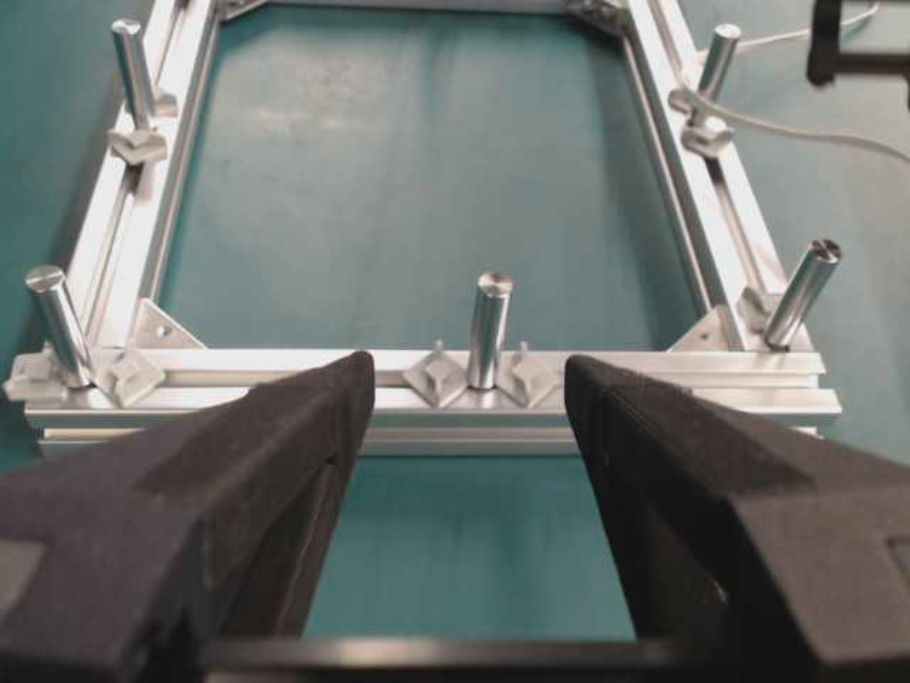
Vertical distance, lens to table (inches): 12
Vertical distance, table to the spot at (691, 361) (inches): 1
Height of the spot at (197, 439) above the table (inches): 9
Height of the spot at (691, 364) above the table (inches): 1
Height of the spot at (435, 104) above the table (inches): 0
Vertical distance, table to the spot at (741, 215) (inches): 1
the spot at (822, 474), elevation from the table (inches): 9
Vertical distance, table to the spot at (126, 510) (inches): 9
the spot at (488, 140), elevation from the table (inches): 0
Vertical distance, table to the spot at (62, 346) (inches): 2
